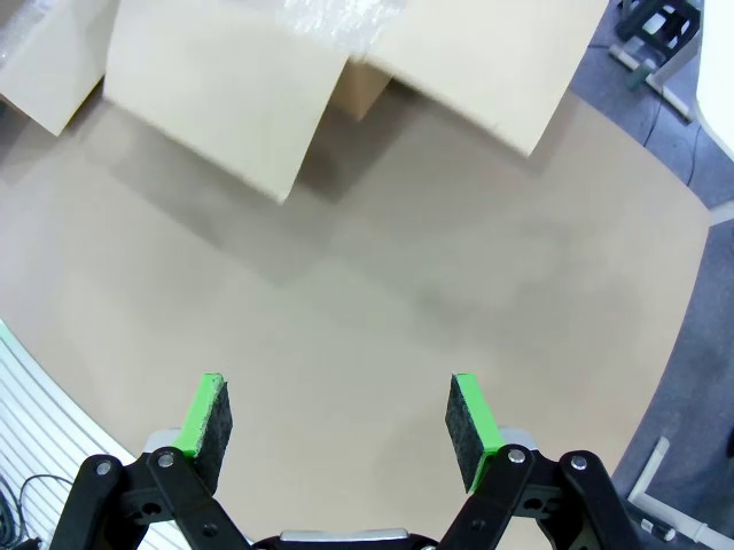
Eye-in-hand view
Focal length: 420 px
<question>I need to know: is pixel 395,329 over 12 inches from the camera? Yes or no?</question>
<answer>yes</answer>
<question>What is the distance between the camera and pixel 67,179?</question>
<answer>The depth is 15.3 inches.</answer>
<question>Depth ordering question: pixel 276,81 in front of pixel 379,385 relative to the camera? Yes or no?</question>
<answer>yes</answer>
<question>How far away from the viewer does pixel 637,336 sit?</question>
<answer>Maybe 15.0 inches.</answer>
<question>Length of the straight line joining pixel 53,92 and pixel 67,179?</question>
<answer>Estimated: 4.2 inches.</answer>
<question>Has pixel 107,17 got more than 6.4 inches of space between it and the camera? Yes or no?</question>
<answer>yes</answer>
